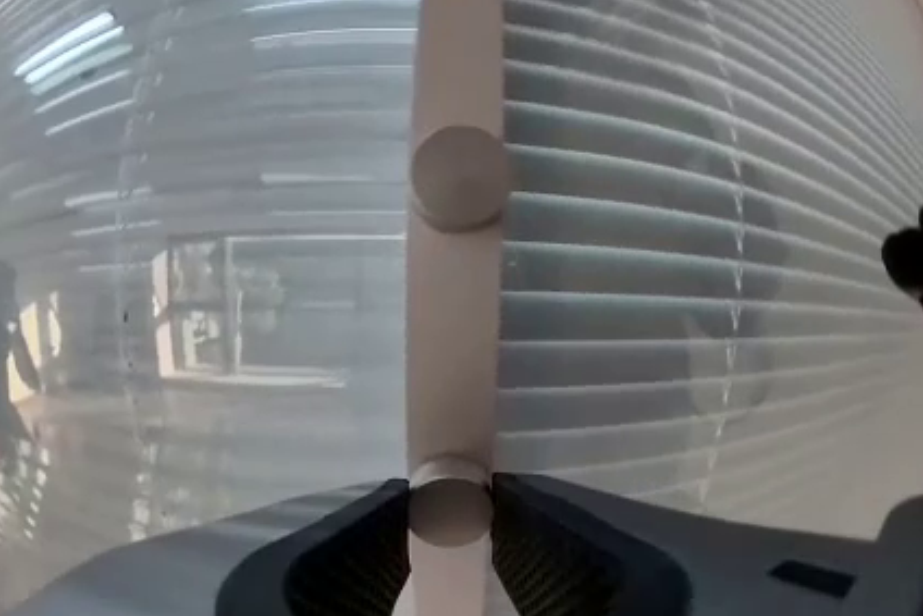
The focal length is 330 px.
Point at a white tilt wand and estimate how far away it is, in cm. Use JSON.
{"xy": [458, 177], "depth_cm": 9.2}
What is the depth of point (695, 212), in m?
0.137
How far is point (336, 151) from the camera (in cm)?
11.8
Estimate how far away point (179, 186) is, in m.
0.112
